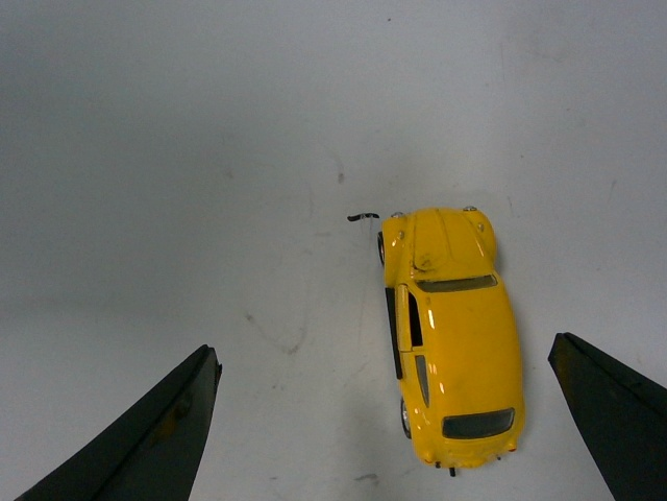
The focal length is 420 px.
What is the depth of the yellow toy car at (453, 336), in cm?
15.8
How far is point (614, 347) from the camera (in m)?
0.19
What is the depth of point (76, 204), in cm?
19.7
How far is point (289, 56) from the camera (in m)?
0.22
